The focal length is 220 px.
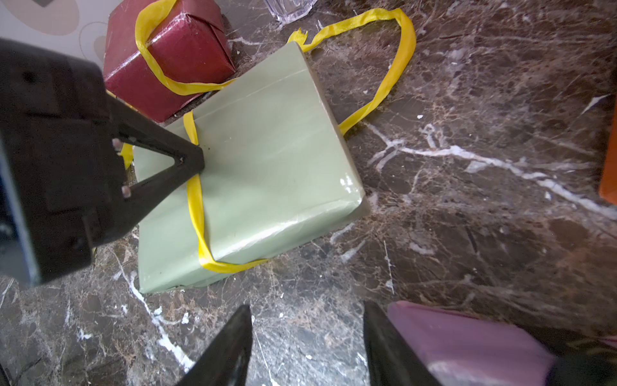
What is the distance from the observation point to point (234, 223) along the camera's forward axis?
0.140 m

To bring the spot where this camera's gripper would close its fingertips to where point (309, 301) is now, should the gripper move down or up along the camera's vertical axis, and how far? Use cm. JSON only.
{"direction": "down", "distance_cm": 3.1}

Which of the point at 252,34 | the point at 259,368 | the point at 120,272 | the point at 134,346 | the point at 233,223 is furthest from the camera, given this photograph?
the point at 252,34

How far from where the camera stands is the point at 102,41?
484 mm

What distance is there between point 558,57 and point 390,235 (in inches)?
6.68

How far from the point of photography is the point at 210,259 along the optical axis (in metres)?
0.141

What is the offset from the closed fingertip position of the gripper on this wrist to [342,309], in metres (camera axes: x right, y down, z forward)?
(0.026, 0.032, 0.067)

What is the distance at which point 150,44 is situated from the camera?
22.9 cm

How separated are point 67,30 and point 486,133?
728 mm

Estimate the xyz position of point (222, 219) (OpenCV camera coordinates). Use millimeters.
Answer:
(-56, 18, 145)

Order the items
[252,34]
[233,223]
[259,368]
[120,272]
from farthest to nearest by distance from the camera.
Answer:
[252,34], [120,272], [259,368], [233,223]

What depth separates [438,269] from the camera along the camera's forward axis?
14.7 cm

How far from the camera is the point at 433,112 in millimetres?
178

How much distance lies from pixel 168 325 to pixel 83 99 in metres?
0.218

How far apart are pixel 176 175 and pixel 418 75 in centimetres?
20.8

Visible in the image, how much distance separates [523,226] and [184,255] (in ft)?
0.730

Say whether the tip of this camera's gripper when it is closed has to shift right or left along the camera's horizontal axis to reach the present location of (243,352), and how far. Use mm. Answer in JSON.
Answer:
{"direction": "left", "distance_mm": 25}

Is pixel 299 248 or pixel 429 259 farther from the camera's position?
pixel 299 248

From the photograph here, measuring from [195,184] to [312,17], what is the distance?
0.766 feet

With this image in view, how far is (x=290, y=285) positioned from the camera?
18.1cm

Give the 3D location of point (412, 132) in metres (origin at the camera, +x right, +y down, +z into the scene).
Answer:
(0.088, -0.046, 0.179)

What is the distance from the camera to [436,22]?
0.199 m

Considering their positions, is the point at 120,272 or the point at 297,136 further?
the point at 120,272

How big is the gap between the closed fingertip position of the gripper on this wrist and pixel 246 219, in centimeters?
6.7

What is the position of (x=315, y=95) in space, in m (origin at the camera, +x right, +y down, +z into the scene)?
(0.006, -0.061, 0.146)

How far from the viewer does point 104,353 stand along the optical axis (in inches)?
9.27

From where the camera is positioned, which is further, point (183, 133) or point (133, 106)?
point (133, 106)
